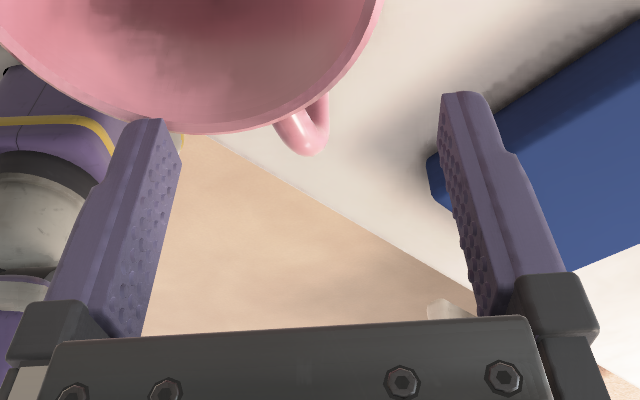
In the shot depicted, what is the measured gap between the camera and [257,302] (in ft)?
7.55

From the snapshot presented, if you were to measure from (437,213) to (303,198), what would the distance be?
144.0 cm

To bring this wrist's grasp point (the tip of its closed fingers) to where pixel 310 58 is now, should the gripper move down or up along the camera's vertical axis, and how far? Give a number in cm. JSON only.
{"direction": "up", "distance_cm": 1.8}

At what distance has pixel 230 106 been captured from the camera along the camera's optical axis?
13.3 centimetres

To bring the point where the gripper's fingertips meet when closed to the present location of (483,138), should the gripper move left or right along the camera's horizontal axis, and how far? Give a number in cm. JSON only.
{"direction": "right", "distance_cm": 4.0}

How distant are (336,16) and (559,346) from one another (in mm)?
91

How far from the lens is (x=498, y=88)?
23.1 centimetres

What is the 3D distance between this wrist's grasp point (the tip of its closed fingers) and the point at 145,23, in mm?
62

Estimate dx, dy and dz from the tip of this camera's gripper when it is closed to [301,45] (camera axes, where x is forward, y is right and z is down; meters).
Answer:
(0.007, -0.001, -0.024)

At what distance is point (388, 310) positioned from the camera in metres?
2.36

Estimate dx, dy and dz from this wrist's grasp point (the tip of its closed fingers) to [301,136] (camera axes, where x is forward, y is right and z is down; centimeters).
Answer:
(1.8, -0.1, -0.1)

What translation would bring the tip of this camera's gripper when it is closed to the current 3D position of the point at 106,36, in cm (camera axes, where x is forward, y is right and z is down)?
(0.7, -5.4, -2.7)

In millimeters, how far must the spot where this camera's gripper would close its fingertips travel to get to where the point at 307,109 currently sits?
43

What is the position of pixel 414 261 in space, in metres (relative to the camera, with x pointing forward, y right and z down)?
(2.042, 0.389, 0.253)

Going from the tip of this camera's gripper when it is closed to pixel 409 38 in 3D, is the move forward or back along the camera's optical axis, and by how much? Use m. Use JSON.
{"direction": "forward", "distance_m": 0.082}

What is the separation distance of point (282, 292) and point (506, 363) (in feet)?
7.25

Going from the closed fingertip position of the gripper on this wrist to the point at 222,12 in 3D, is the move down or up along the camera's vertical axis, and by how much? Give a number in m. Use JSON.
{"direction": "up", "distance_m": 0.044}

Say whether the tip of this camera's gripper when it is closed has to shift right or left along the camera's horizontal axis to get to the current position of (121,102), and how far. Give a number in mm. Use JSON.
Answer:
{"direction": "left", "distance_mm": 47}

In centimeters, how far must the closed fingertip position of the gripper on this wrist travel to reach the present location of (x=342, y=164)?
14.2

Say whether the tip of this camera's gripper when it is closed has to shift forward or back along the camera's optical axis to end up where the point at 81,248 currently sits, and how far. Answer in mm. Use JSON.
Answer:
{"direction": "back", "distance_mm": 32}
